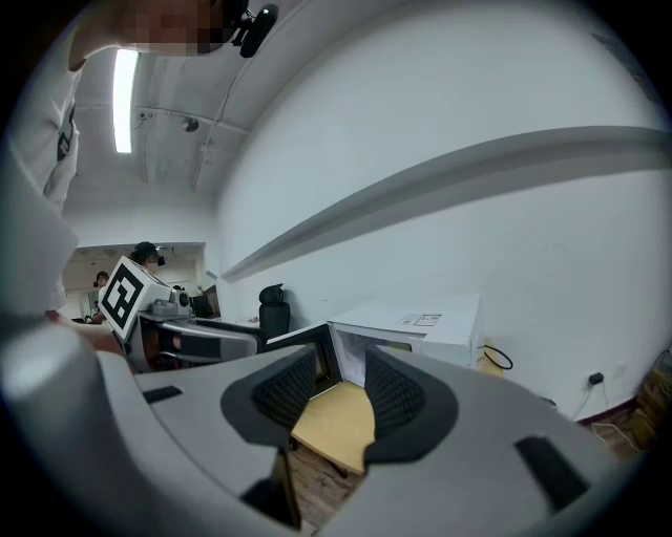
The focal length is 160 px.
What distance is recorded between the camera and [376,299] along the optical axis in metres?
0.828

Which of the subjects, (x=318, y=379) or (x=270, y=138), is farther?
(x=270, y=138)

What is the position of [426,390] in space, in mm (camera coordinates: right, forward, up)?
(37, 51, -51)

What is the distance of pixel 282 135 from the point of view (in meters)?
1.030

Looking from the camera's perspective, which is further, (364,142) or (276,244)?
(276,244)

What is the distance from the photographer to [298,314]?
4.125ft

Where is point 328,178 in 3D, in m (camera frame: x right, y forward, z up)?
(-0.054, 0.777, 0.471)

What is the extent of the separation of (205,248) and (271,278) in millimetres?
1961

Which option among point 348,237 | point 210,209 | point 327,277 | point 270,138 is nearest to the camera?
point 348,237

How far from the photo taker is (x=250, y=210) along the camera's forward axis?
138.6 centimetres

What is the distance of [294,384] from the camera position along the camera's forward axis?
0.079 meters

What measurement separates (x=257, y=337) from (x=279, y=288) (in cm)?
114.0

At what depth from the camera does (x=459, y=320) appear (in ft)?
0.915

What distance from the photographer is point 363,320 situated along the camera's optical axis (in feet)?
1.483

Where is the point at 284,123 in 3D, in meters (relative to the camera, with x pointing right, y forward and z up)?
(-0.457, 1.022, 1.215)

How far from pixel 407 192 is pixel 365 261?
16.19 inches

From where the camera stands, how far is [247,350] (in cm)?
12.8

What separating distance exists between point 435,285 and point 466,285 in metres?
0.136

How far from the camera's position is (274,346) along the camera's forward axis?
1.412 feet

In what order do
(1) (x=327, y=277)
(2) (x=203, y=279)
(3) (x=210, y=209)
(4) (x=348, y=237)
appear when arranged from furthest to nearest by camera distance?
(2) (x=203, y=279)
(3) (x=210, y=209)
(1) (x=327, y=277)
(4) (x=348, y=237)

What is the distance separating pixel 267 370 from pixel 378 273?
0.782m

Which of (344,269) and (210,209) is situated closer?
(344,269)

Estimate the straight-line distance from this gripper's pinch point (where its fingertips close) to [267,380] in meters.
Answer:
0.053

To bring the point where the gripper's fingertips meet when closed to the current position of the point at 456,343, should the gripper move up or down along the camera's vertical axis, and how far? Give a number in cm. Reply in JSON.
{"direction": "down", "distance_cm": 7.1}

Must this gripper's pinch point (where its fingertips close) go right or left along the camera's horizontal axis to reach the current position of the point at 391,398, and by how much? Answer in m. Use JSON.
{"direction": "right", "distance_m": 0.036}

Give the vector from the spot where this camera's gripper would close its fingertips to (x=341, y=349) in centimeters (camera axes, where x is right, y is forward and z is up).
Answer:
(1.9, 42.8, -24.5)

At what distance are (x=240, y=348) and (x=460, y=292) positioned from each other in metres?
0.758
